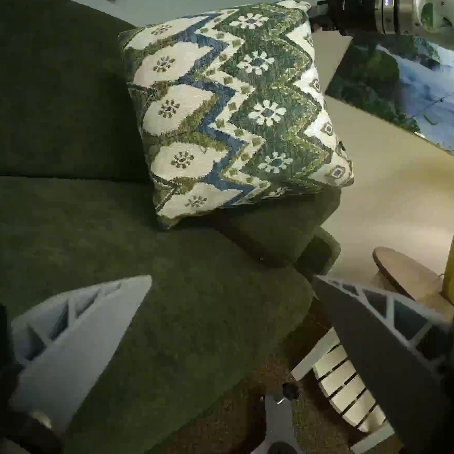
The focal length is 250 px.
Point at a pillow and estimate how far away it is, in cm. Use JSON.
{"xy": [234, 106], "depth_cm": 43.4}
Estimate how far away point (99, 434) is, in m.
0.217
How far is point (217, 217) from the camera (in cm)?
64.5
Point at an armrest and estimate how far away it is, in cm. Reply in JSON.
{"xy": [274, 237], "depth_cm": 55.9}
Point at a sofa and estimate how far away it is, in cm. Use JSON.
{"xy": [6, 240], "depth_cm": 33.3}
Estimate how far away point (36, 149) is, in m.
0.515
